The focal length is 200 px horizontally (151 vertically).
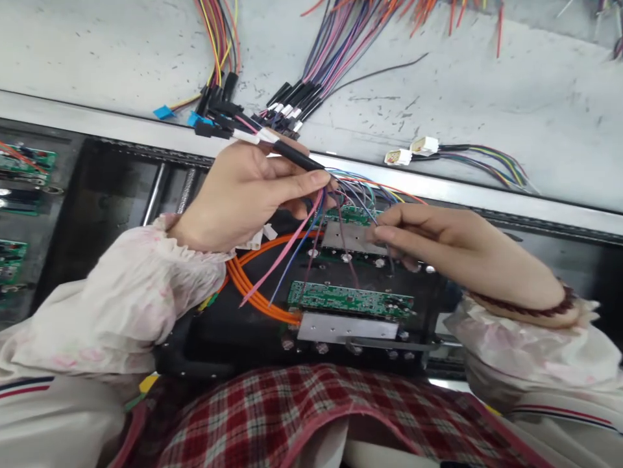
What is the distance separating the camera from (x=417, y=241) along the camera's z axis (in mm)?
153

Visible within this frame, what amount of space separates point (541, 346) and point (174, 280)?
290 millimetres

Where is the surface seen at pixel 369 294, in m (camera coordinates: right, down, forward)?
(0.073, 0.103, 0.267)

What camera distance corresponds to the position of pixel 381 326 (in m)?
0.239

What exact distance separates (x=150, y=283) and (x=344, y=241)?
17.6cm

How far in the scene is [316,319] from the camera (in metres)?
0.226

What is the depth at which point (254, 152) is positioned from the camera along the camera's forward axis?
13.7 centimetres

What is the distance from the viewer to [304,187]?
145 millimetres

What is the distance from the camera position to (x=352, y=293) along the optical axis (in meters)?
0.264

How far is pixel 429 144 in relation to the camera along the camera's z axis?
272 mm

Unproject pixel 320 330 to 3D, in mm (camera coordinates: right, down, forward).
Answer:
(9, 140, 226)

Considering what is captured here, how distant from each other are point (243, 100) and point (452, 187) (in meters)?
0.312

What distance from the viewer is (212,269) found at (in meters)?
0.158

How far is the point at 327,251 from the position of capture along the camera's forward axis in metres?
0.256

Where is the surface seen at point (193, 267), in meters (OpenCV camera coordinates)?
(-0.085, 0.032, 0.140)

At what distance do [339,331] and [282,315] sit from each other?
0.217 ft

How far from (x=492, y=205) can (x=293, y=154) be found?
0.296 meters
